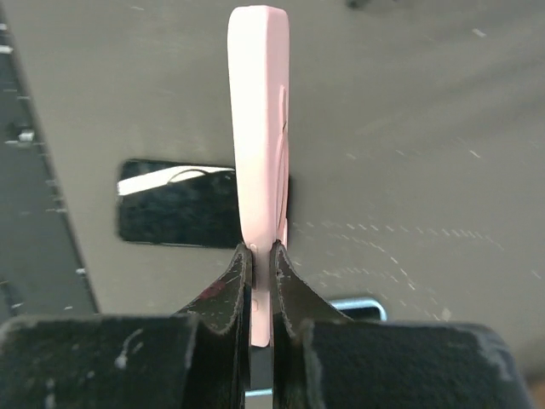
Is the surface at (x=342, y=15) more than 130 millimeters from where the picture was taken?
Yes.

depth of the surface at (x=32, y=187)
Roughly is fine.
About 269 millimeters.

between the surface at (x=98, y=25) and the surface at (x=437, y=49) which is further from camera
The surface at (x=437, y=49).

Hey, which is nearer the camera, the surface at (x=387, y=118) or the surface at (x=295, y=321)?
The surface at (x=295, y=321).

What's the depth to the surface at (x=490, y=95)? Roughly is fine.
About 321 millimeters.

The surface at (x=295, y=321) and the surface at (x=437, y=49): distance? Roughly is fine.
About 330 millimeters.

